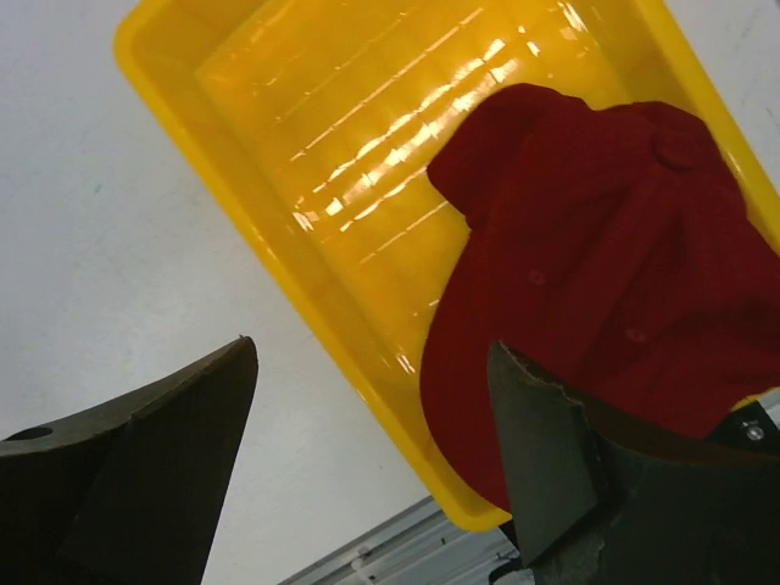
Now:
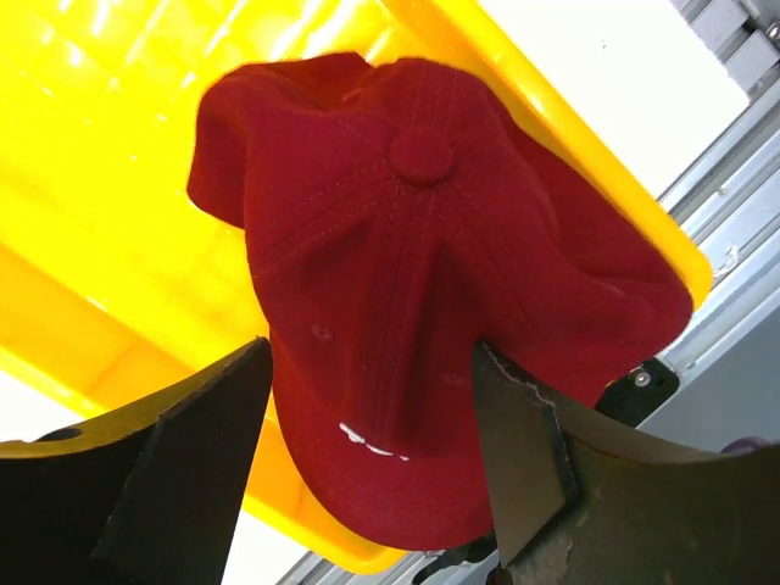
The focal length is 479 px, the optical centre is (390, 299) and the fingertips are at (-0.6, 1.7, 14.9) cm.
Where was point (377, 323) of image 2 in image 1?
[602, 271]
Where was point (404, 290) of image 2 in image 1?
[634, 248]
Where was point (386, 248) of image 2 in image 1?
[633, 214]
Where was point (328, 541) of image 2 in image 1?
[446, 488]
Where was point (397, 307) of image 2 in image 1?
[624, 261]
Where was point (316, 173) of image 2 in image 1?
[594, 147]
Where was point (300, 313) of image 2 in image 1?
[525, 259]
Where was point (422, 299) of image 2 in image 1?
[646, 258]
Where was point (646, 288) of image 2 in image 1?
out of view
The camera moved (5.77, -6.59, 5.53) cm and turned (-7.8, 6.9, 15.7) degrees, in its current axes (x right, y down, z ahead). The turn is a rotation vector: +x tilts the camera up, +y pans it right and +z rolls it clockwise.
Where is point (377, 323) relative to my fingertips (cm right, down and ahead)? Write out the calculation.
In image 1: (602, 271)
Lens distortion: small
With the camera's turn undone = (602, 271) rotated by (7.8, -6.9, -15.7) degrees = (517, 160)
Disparity in y = 160 − 323 = -163 px
Pixels from centre = 160 − 299 = -139 px
Depth = (focal length × move down − pixels from centre × move ahead) / disparity = (479 × (-6.59) − (-139) × 5.53) / (-163) = (-3156.61 − (-768.67)) / (-163) = -2387.94 / (-163) = 14.6 cm
Right of the camera = (x − centre x) × depth / focal length = (377 − 390) × 14.6 / 479 = -0.4 cm
Down from the camera = (y − centre y) × depth / focal length = (323 − 299) × 14.6 / 479 = 0.7 cm
From the fingertips = (right, down, depth) − fingertips = (-0.4, 0.7, 14.6) − (-0.6, 1.7, 14.9) = (0.2, -1.0, -0.3) cm
If I closed now, would that point be between the fingertips? maybe
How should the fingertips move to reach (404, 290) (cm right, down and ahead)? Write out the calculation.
In image 1: (634, 248)
Lens distortion: small
With the camera's turn undone = (634, 248) rotated by (7.8, -6.9, -15.7) degrees = (542, 130)
Disparity in y = 130 − 290 = -160 px
Pixels from centre = 130 − 299 = -169 px
Depth = (focal length × move down − pixels from centre × move ahead) / disparity = (479 × (-6.59) − (-169) × 5.53) / (-160) = (-3156.61 − (-934.57)) / (-160) = -2222.04 / (-160) = 13.9 cm
Right of the camera = (x − centre x) × depth / focal length = (404 − 390) × 13.9 / 479 = 0.4 cm
Down from the camera = (y − centre y) × depth / focal length = (290 − 299) × 13.9 / 479 = -0.3 cm
From the fingertips = (right, down, depth) − fingertips = (0.4, -0.3, 13.9) − (-0.6, 1.7, 14.9) = (1.0, -2.0, -1.0) cm
If I closed now, would that point be between the fingertips? no
